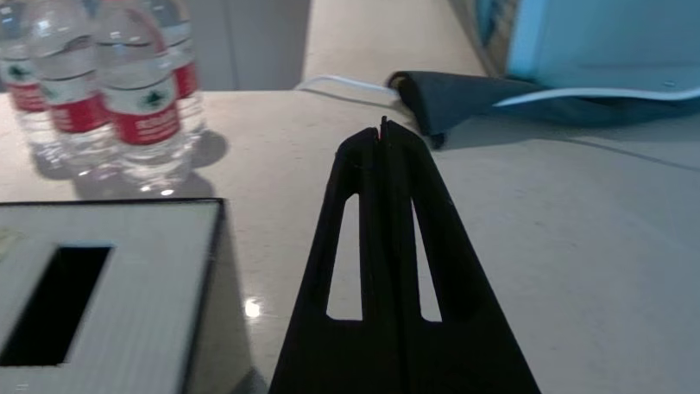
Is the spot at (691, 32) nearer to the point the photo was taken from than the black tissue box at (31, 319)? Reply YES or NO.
NO.
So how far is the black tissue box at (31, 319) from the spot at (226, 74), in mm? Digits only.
1588
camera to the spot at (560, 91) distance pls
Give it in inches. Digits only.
21.9
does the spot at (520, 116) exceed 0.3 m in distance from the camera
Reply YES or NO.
YES.
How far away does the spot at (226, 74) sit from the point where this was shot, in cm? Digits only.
174.4
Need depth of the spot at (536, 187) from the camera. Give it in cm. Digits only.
52.2
